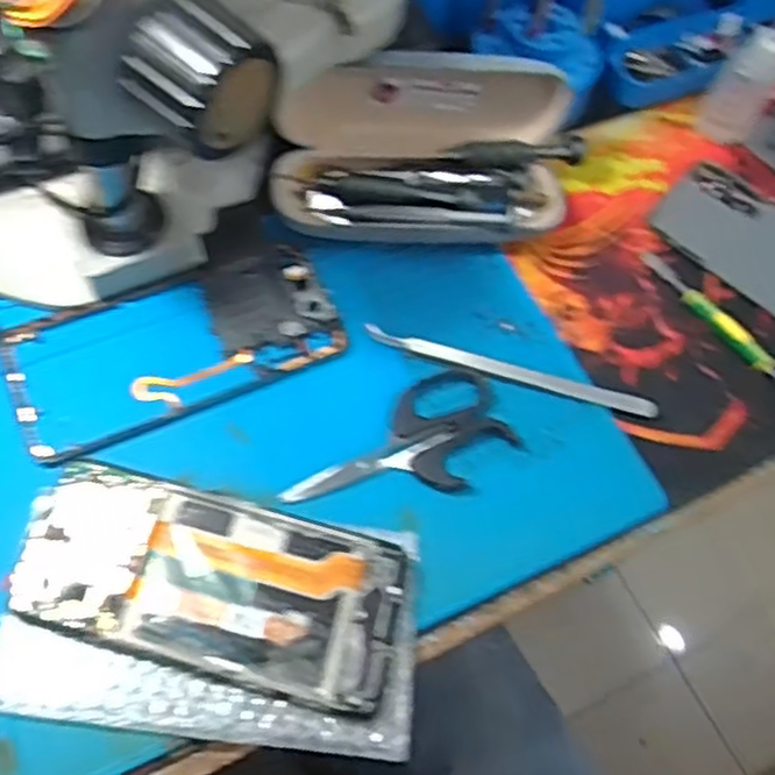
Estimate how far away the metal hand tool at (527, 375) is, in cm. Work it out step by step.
Edge pixels: (369, 335), (658, 413)
Actual size parallel to the image plane ≈ 15.5 cm
Size in pixels = √((658 − 369)² + (413 − 335)²) = 299 px
Focal length ≈ 800 px
Depth = focal length × actual size ÷ size in pixels = 800 × 15.5 ÷ 299 = 41.5 cm
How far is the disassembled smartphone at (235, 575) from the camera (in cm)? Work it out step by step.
Edge pixels: (22, 542), (410, 640)
Actual size parallel to the image plane ≈ 17.2 cm
Size in pixels = √((410 − 22)² + (640 − 542)²) = 400 px
Depth = focal length × actual size ÷ size in pixels = 800 × 17.2 ÷ 400 = 34.4 cm
